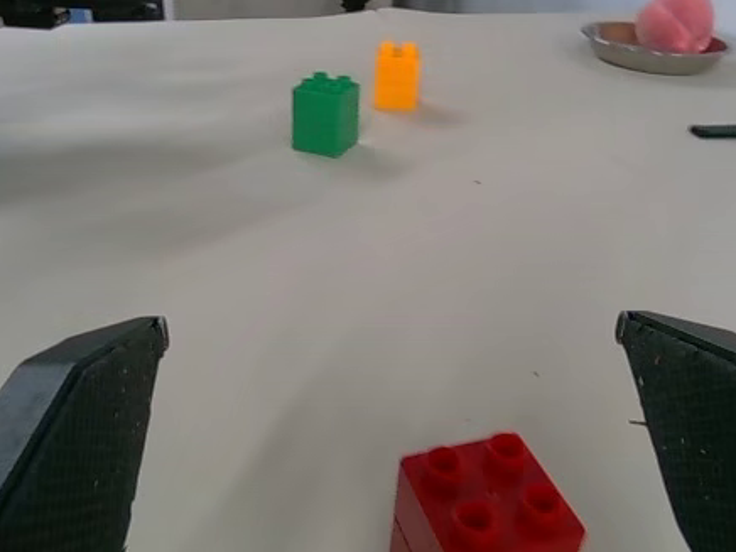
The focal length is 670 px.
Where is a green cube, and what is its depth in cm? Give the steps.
Location: (324, 102)
Opposite edges: (325, 73), (325, 156)
Size in the image = 156 - 73 = 83 px
Physical size ~ 5.0 cm
Depth = focal length * physical size / size in the image = 670 * 5.0 / 83 = 40.4 cm
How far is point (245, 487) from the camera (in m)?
0.193
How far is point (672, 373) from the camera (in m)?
0.089
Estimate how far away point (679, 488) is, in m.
0.086
